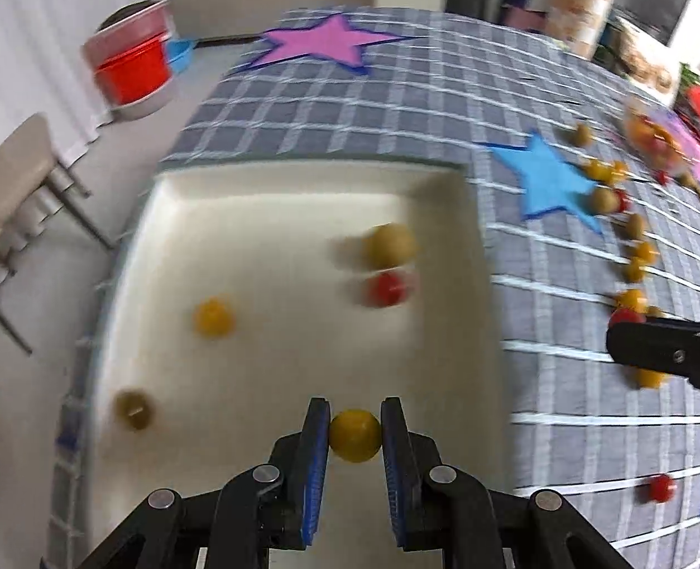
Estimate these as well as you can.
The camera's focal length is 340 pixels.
At what distance from the camera does point (315, 235) appear? Tell me briefly.
Answer: Somewhere near 0.216 m.
What depth does the camera see point (212, 464) at? Tell me briefly.
Answer: Roughly 0.150 m.
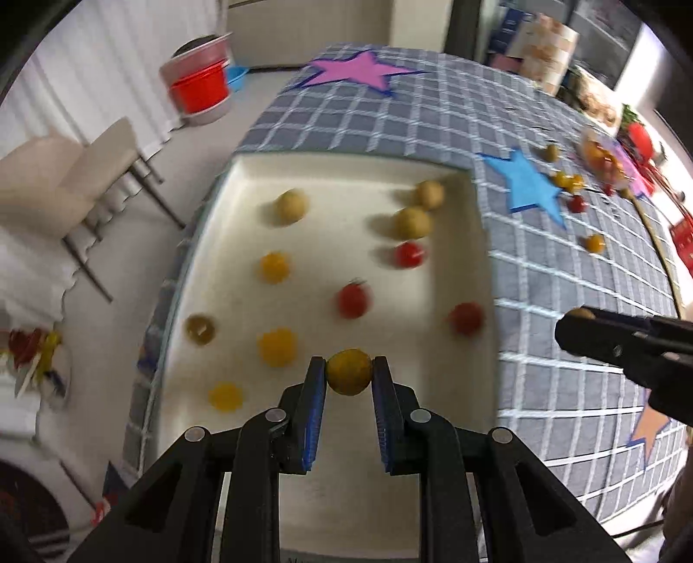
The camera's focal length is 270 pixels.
At what distance from the camera does point (410, 265) appear? Tell me briefly.
Answer: Somewhere near 0.184 m.
What depth does the camera see point (392, 445) at? Tell me briefly.
Answer: Roughly 0.072 m.
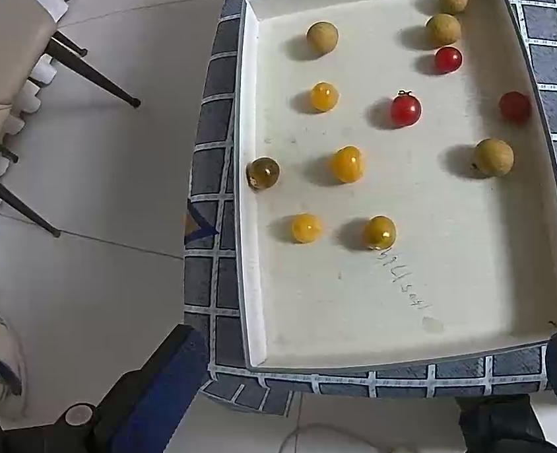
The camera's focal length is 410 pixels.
At what distance from the camera does point (444, 209) appear? Tell me briefly.
Answer: Somewhere near 0.254 m.
What depth does the camera see point (53, 121) at? Tell me briefly.
Answer: Roughly 1.220 m.
